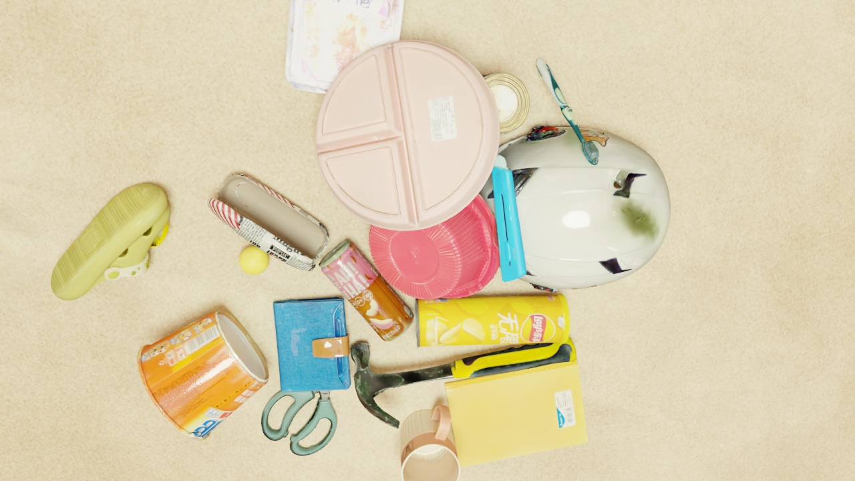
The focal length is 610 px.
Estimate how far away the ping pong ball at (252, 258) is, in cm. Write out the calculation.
Edges: (238, 260), (269, 260)
True span across the view ≈ 4.2 cm
Span in the image = 269 - 238 = 31 px
Distance = focal length × true span / span in the image = 610 × 4.2 / 31 = 82.6 cm
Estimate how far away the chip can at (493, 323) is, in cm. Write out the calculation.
Edges: (416, 321), (569, 318)
True span across the view ≈ 21.7 cm
Span in the image = √((569 - 416)² + (321 - 318)²) = 153 px
Distance = focal length × true span / span in the image = 610 × 21.7 / 153 = 86.5 cm
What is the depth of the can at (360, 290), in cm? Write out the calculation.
Edges: (330, 250), (403, 332)
True span across the view ≈ 15.2 cm
Span in the image = √((403 - 330)² + (332 - 250)²) = 110 px
Distance = focal length × true span / span in the image = 610 × 15.2 / 110 = 84.3 cm
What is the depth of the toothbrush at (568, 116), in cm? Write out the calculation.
Edges: (536, 60), (597, 163)
True span across the view ≈ 15.2 cm
Span in the image = √((597 - 536)² + (163 - 60)²) = 120 px
Distance = focal length × true span / span in the image = 610 × 15.2 / 120 = 77.3 cm
